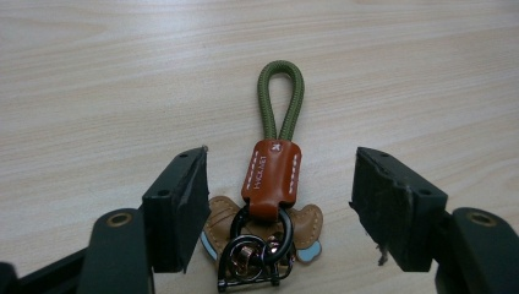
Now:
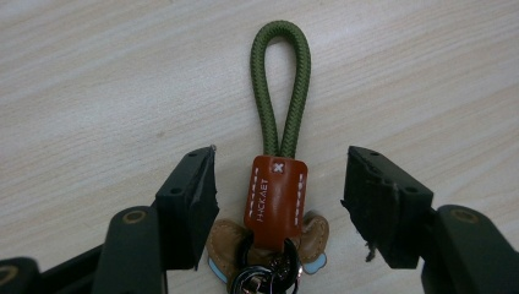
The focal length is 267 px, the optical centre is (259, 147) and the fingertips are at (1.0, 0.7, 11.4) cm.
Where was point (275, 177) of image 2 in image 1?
[273, 153]
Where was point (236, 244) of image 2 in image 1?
[231, 219]
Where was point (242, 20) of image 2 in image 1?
[255, 61]
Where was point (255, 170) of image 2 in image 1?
[255, 153]
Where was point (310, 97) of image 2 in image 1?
[304, 112]
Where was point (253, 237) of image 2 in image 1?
[249, 204]
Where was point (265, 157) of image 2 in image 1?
[265, 141]
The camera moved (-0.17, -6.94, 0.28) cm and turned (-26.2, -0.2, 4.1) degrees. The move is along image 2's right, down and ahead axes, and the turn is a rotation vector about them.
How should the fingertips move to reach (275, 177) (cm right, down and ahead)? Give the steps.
Same point in image 1: (273, 153)
Lens distortion: small
Corrected for the turn = (273, 153) rotated by (26.2, 0.2, -4.1) degrees = (271, 22)
Shift in y = 22 - 177 = -155 px
Pixels from centre = 22 - 147 = -125 px
Depth = (focal length * move down - pixels from centre * move ahead) / shift = (267 * (-6.94) - (-125) * 0.28) / (-155) = (-1852.98 - (-35)) / (-155) = -1817.98 / (-155) = 11.7 cm
Right of the camera = (x - centre x) * depth / focal length = (275 - 259) * 11.7 / 267 = 0.7 cm
Down from the camera = (y - centre y) * depth / focal length = (177 - 147) * 11.7 / 267 = 1.3 cm
From the fingertips = (right, down, depth) - fingertips = (0.7, 1.3, 11.7) - (1.0, 0.7, 11.4) = (-0.3, 0.6, 0.3) cm
Would closing now pinch that exact spot? yes
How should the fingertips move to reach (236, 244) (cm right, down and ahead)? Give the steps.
Same point in image 1: (231, 219)
Lens distortion: small
Corrected for the turn = (231, 219) rotated by (26.2, 0.2, -4.1) degrees = (233, 96)
Shift in y = 96 - 244 = -148 px
Pixels from centre = 96 - 147 = -51 px
Depth = (focal length * move down - pixels from centre * move ahead) / shift = (267 * (-6.94) - (-51) * 0.28) / (-148) = (-1852.98 - (-14.28)) / (-148) = -1838.7 / (-148) = 12.4 cm
Right of the camera = (x - centre x) * depth / focal length = (236 - 259) * 12.4 / 267 = -1.1 cm
Down from the camera = (y - centre y) * depth / focal length = (244 - 147) * 12.4 / 267 = 4.5 cm
From the fingertips = (right, down, depth) - fingertips = (-1.1, 4.5, 12.4) - (1.0, 0.7, 11.4) = (-2.1, 3.8, 1.0) cm
Would closing now pinch that exact spot? no
